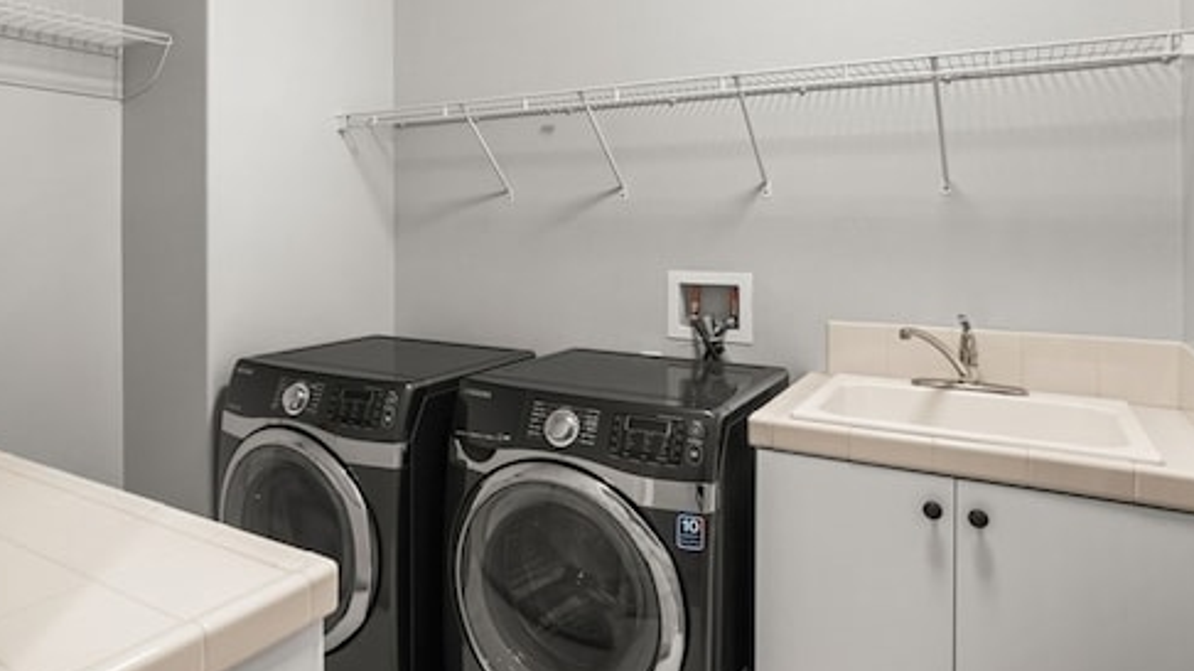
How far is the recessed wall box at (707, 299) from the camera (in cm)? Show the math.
Opposite edges: (667, 307), (752, 307)
Physical span ≈ 24.8 cm
Apparent span = 752 - 667 = 85 px
Focal length ≈ 820 px
Depth = focal length * physical span / apparent span = 820 * 24.8 / 85 = 239.2 cm
